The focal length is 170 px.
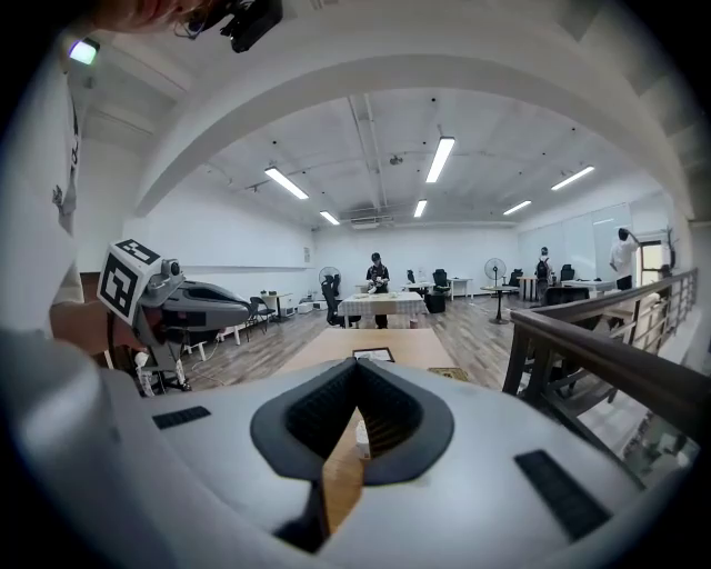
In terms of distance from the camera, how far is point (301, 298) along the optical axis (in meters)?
6.463

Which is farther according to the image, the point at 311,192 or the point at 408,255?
the point at 408,255

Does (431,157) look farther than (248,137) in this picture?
Yes

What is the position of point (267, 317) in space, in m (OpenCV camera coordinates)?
(-2.524, 1.046, 4.308)

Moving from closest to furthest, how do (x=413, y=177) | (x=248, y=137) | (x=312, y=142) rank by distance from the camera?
(x=248, y=137)
(x=312, y=142)
(x=413, y=177)

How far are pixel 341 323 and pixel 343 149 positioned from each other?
340.9 cm

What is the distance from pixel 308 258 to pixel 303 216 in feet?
5.846

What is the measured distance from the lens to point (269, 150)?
249.0 centimetres

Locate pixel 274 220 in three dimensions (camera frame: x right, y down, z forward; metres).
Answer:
(-2.596, -1.861, 4.815)

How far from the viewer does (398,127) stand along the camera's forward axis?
7.832 ft

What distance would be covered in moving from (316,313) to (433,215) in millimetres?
5544

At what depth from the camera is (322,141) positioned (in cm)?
256.4

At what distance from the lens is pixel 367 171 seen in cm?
360.9

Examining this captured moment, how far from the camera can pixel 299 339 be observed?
10.690ft

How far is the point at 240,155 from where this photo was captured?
234.1 cm

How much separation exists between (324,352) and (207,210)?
3865mm

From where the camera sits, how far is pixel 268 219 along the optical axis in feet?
14.818

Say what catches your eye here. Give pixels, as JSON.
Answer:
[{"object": "container", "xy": [361, 435]}]
